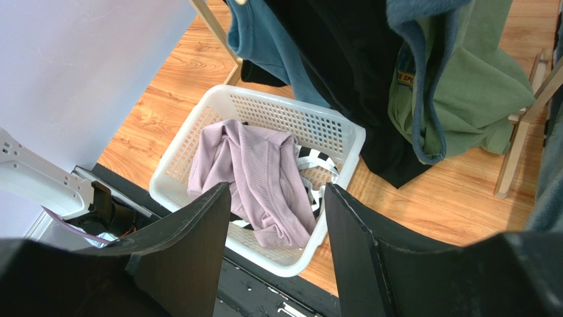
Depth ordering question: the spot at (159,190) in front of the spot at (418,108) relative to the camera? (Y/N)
N
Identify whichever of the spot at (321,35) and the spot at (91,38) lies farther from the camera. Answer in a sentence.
It's the spot at (91,38).
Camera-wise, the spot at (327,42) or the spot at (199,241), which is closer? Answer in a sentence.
Pretty sure it's the spot at (199,241).
